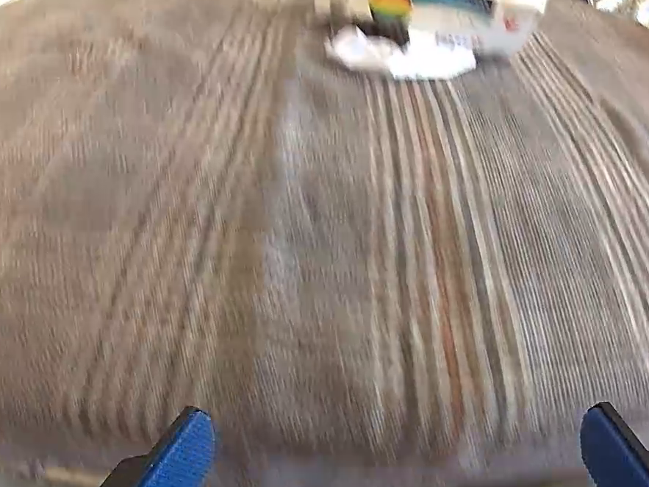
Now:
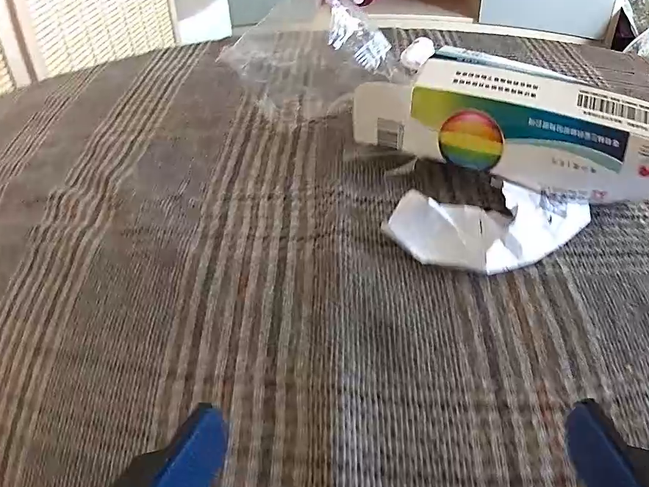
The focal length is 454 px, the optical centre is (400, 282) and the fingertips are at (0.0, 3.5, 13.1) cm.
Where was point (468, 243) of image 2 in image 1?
[381, 57]
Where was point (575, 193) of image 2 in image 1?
[459, 38]
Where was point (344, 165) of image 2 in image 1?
[306, 24]
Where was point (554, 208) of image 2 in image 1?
[445, 46]
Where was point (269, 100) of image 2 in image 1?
out of view
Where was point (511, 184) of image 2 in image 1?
[415, 29]
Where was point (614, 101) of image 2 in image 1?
out of view
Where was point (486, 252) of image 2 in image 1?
[392, 62]
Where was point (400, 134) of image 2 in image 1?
[345, 2]
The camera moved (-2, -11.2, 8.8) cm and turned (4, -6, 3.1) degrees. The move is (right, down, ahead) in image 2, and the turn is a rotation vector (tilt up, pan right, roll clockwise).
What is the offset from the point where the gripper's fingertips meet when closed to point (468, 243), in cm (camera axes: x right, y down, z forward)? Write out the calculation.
Match in image 1: (381, 57)
Lens distortion: too large to triangulate
Depth ≈ 19.4 cm
Right of the camera = (x − centre x) × depth ÷ focal length = (468 − 400) × 19.4 ÷ 454 = 2.9 cm
Down from the camera = (y − centre y) × depth ÷ focal length = (243 − 282) × 19.4 ÷ 454 = -1.7 cm
From the fingertips = (right, down, depth) − fingertips = (2.9, -1.7, 19.4) − (0.0, 3.5, 13.1) = (2.9, -5.2, 6.3) cm
Between the fingers? no
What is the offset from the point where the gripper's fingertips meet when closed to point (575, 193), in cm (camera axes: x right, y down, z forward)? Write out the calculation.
Match in image 1: (459, 38)
Lens distortion: too large to triangulate
Depth ≈ 20.4 cm
Right of the camera ≈ 8.4 cm
Down from the camera ≈ -4.3 cm
From the fingertips = (right, down, depth) − fingertips = (8.4, -4.3, 20.4) − (0.0, 3.5, 13.1) = (8.4, -7.8, 7.3) cm
Between the fingers? no
